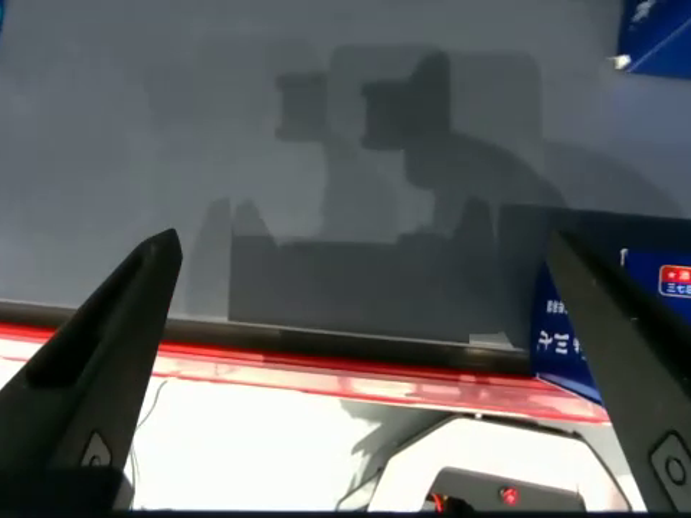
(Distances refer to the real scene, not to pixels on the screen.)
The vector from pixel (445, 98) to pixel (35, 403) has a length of 15.4 cm.
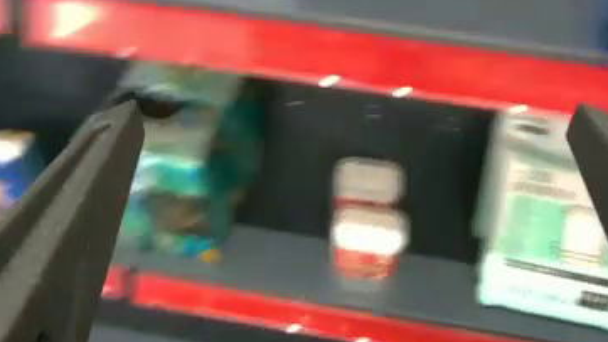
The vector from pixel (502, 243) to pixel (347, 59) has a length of 38.3 cm.
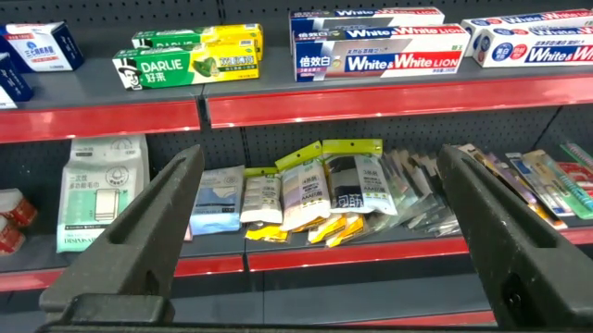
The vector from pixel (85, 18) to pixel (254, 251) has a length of 59.6 cm.
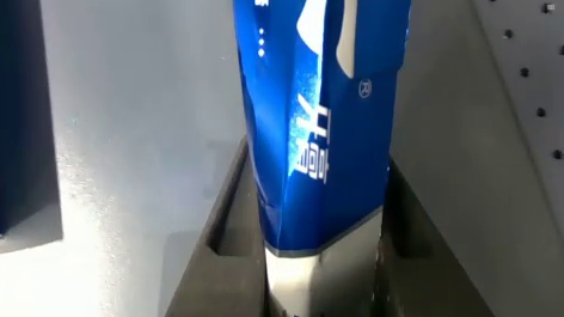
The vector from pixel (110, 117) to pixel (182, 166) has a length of 3.5 cm.
